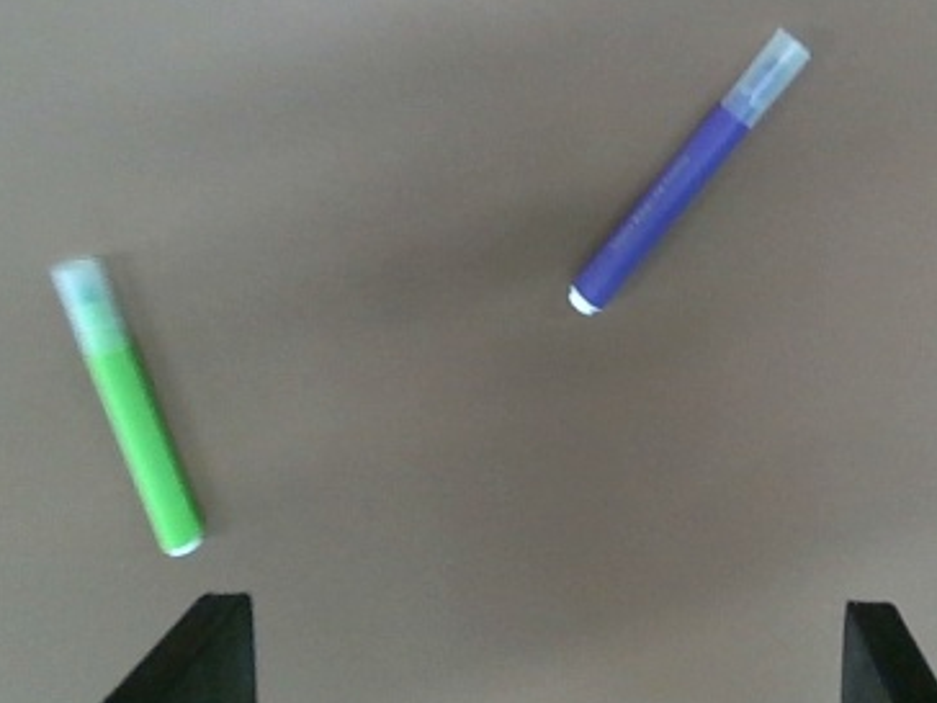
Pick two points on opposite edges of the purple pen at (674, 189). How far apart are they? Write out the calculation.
Real size ≈ 13.2 cm
Endpoints: (576, 309), (797, 41)
Apparent size = sqrt((797 - 576)^2 + (309 - 41)^2) = 347 px
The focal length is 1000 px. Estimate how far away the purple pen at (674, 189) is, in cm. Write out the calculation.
Depth = focal length * real size / apparent size = 1000 * 13.2 / 347 = 38.0 cm
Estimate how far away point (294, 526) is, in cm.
42.2
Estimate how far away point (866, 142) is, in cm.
38.6
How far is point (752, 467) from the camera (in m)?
0.435
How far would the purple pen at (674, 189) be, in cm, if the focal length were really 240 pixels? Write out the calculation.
Depth = focal length * real size / apparent size = 240 * 13.2 / 347 = 9.1 cm
